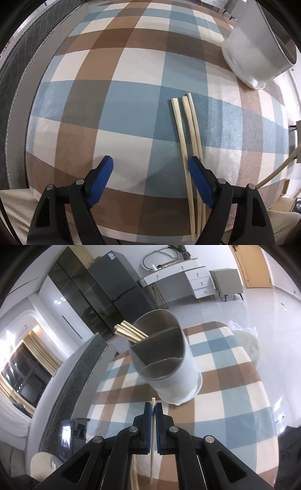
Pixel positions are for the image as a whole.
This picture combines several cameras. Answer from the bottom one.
Question: Please report the distance between the lens and point <116, 312>.
Answer: ~168.4cm.

Question: closer one? point <191, 300> / point <220, 390>
Answer: Point <220, 390>.

Question: Give me the depth of the divided grey holder at pixel <169, 365>.
Answer: ~19.2cm.

Question: Estimate the distance that separates point <64, 413> and the divided grey holder at pixel <169, 365>.
Answer: ~81.4cm.

Question: Which is farther from the spot the photo was taken from, point <213, 327> or point <143, 470>?
Answer: Point <213, 327>.

Question: Would you say point <75, 443> or point <64, 413> is farther from the camera?
Answer: Point <64, 413>.

Question: How far from point <143, 470> is point <220, 390>?
Answer: ~23.9cm.

